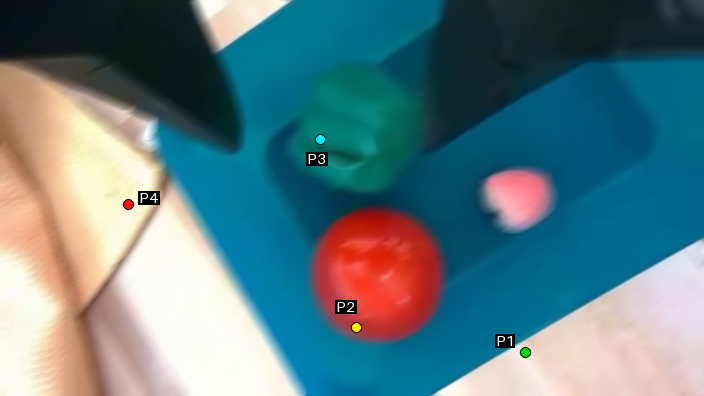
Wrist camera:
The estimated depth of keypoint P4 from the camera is 19 cm.
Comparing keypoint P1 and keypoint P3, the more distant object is keypoint P1.
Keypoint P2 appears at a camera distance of 14 cm.
